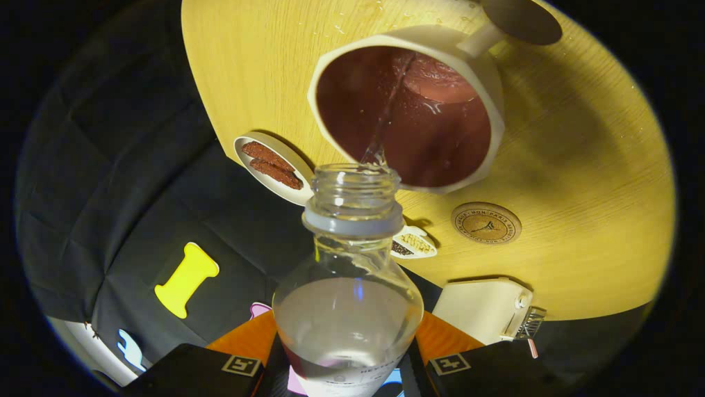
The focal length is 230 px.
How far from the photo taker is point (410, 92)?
0.15m

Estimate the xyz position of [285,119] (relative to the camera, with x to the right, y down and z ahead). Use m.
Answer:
(-0.092, -0.126, 0.287)

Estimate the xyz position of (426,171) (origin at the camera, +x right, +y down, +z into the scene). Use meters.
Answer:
(0.041, -0.018, 0.122)

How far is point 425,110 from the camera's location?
0.15 meters

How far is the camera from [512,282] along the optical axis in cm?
29.3

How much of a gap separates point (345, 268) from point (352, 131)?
9.2 centimetres

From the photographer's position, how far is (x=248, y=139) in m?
0.36

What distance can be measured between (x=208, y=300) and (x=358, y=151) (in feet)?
2.35

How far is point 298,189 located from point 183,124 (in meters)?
0.64

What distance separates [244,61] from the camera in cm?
21.1

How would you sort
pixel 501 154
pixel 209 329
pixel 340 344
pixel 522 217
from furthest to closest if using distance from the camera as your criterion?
pixel 209 329
pixel 522 217
pixel 501 154
pixel 340 344

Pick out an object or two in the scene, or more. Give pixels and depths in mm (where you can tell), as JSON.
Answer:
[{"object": "bottle", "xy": [348, 302], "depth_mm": 77}, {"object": "table", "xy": [578, 163]}, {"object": "cup", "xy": [408, 110], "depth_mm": 155}, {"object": "coaster", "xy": [485, 222], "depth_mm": 247}]

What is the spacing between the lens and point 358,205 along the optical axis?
0.08 meters

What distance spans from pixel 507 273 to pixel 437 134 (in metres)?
0.34

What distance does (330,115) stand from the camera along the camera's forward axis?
0.396ft

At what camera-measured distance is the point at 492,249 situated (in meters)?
0.28

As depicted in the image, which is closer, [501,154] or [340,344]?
[340,344]

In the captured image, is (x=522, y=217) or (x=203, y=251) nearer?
(x=522, y=217)
